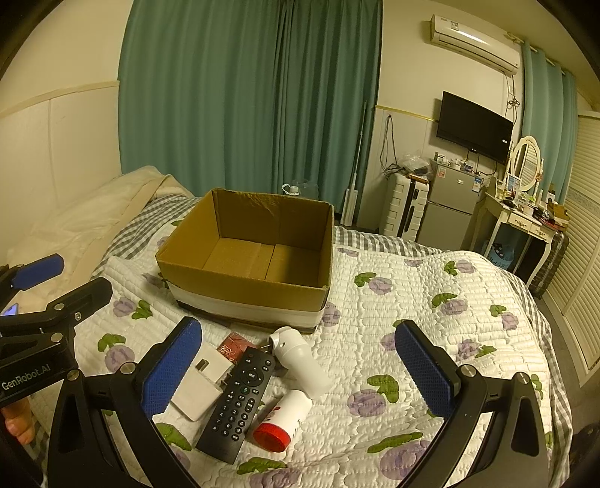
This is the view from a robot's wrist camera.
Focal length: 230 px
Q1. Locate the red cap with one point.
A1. (272, 437)

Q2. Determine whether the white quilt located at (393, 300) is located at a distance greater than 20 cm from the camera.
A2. Yes.

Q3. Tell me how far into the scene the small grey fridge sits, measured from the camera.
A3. Around 140.8 cm.

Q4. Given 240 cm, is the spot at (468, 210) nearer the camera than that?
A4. Yes.

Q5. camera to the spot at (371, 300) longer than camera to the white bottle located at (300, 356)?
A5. Yes.

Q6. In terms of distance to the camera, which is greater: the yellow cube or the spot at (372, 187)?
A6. No yellow cube in view, so I can't say.

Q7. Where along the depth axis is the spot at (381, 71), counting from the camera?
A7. Around 144.2 cm.

